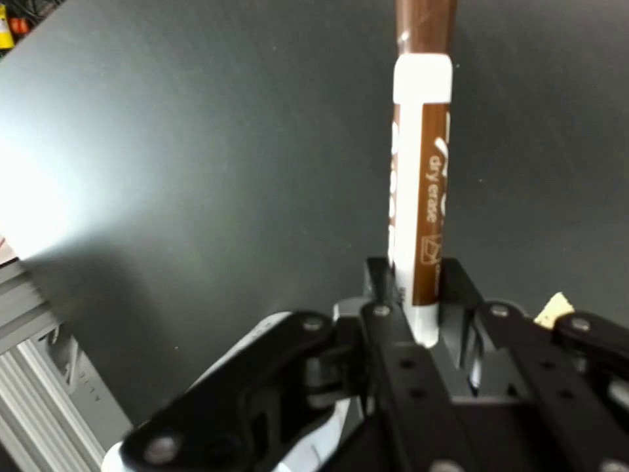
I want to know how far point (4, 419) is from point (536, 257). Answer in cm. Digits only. 33.1
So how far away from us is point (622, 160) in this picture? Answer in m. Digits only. 0.191
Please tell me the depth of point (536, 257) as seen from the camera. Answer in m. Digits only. 0.217
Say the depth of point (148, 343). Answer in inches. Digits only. 13.0
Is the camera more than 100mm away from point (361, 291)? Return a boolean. True
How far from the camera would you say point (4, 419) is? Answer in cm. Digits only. 31.0
